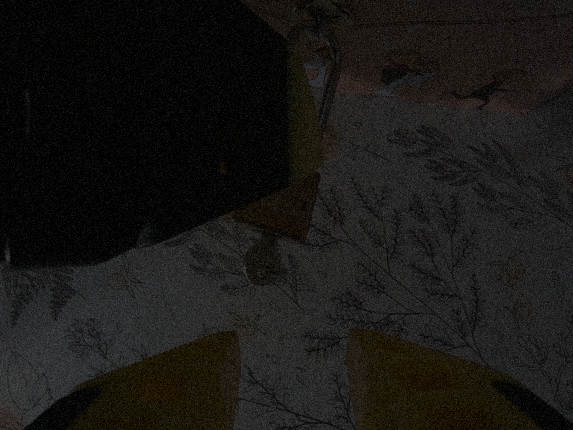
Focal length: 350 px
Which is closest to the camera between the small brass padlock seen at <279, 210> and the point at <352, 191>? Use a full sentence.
Comparing the small brass padlock seen at <279, 210> and the point at <352, 191>, the smaller distance from the camera belongs to the small brass padlock seen at <279, 210>.
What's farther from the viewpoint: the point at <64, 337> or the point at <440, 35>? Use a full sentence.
Comparing the point at <440, 35> and the point at <64, 337>, the more distant object is the point at <64, 337>.
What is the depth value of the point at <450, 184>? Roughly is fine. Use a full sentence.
The camera is separated from the point at <450, 184> by 175 millimeters.
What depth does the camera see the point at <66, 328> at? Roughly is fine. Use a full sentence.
The point at <66, 328> appears at a camera distance of 161 millimeters.
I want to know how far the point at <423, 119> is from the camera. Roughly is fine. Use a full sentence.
The depth of the point at <423, 119> is 182 millimeters.
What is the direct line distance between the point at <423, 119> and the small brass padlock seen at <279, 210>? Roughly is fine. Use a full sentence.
The direct distance between the point at <423, 119> and the small brass padlock seen at <279, 210> works out to 117 millimeters.
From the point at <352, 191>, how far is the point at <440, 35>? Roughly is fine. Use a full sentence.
The point at <352, 191> and the point at <440, 35> are 76 millimeters apart.
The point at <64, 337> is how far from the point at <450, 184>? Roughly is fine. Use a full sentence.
Measured in 3D, the distance from the point at <450, 184> to the point at <64, 337> is 199 millimeters.
